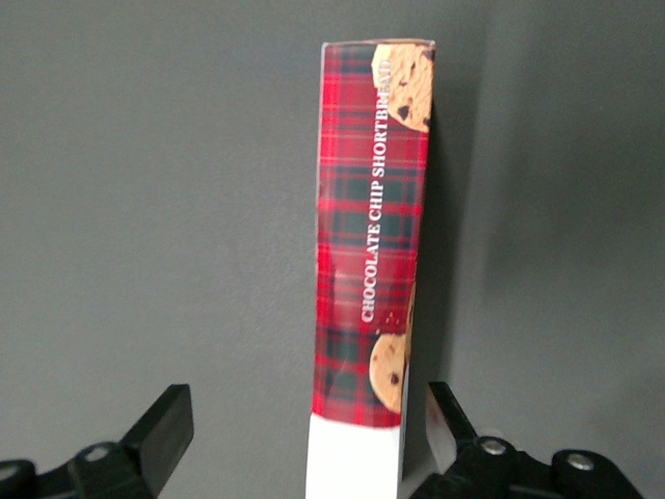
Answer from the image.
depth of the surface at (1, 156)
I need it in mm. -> 268 mm
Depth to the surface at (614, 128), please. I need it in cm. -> 20.7 cm
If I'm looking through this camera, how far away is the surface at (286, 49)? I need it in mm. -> 227 mm
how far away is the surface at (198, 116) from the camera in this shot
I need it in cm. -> 24.2 cm
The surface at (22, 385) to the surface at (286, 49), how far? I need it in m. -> 0.302 m
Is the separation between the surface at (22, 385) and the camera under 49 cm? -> yes
